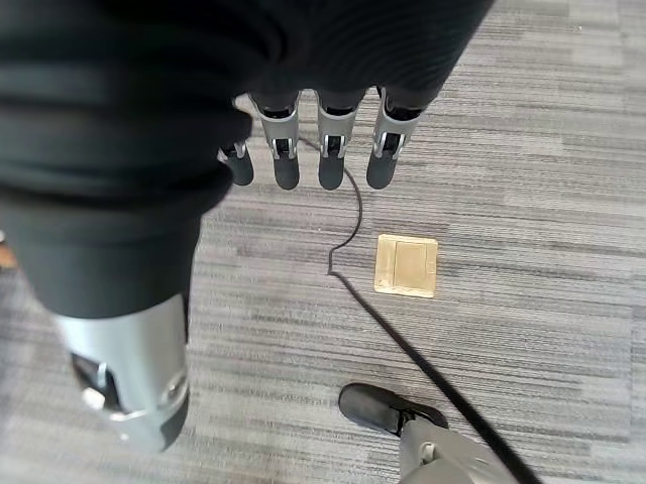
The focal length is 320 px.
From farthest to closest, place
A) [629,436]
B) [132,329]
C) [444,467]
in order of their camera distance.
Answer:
1. [629,436]
2. [444,467]
3. [132,329]

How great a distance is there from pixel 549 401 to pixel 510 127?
0.502 metres

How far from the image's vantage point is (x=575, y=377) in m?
0.546

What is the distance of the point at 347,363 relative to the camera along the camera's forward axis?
1.892ft

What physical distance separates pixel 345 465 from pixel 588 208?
639 millimetres

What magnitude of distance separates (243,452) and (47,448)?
0.394 meters

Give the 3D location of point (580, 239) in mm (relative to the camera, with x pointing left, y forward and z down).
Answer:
(-494, 577, -32)

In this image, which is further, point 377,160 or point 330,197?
point 330,197

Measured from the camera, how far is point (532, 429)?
21.31 inches

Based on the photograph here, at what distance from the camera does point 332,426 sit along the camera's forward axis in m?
0.566

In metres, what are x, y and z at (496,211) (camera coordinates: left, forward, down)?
(-0.351, 0.596, -0.086)

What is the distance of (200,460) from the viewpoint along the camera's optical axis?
1.906 feet

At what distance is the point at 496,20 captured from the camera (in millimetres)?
630

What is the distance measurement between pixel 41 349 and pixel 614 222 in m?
1.117

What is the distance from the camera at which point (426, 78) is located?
0.082 metres

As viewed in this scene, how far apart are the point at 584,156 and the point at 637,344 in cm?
34.8

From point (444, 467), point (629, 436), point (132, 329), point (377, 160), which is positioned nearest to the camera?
point (132, 329)

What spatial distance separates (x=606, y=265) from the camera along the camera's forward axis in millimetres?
571

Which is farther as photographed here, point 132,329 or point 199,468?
point 199,468

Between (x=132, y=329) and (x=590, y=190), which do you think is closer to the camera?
(x=132, y=329)

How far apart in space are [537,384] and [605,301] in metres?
0.192

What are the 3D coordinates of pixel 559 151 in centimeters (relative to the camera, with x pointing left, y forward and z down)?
(-47.6, 60.2, -19.9)

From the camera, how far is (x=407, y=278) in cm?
58.9
